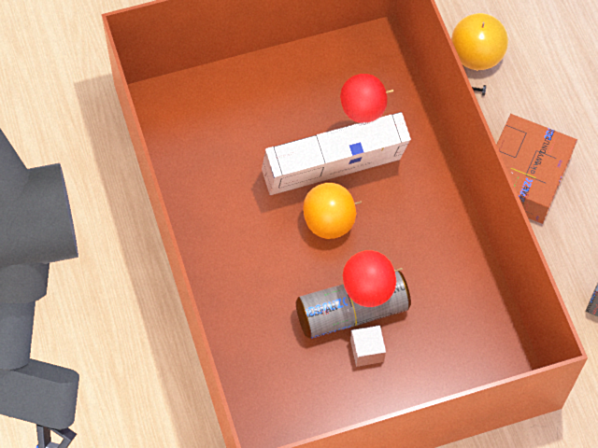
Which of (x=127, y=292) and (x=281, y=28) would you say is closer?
(x=127, y=292)

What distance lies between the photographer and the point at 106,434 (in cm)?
181.0

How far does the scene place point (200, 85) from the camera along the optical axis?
6.635ft

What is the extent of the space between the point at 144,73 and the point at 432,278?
0.471m

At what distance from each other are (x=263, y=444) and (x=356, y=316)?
0.623ft

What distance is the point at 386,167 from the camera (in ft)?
6.468

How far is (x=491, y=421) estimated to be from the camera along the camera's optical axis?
1.784 m

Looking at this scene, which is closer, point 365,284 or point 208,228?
point 365,284

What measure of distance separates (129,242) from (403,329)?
0.363 m

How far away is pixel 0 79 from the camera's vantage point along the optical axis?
6.646 feet

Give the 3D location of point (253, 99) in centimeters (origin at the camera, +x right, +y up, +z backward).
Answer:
(-6.0, 16.5, -201.4)

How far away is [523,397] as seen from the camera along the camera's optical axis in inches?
68.36

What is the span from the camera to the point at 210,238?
1.923 meters

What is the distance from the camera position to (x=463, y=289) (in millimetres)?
1896

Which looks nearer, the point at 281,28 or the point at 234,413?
the point at 234,413

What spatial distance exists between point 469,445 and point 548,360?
0.456 ft

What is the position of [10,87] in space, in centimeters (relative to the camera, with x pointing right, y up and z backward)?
(-38.4, 18.2, -202.1)

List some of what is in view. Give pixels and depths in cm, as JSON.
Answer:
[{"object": "can", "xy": [344, 311], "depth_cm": 182.9}]
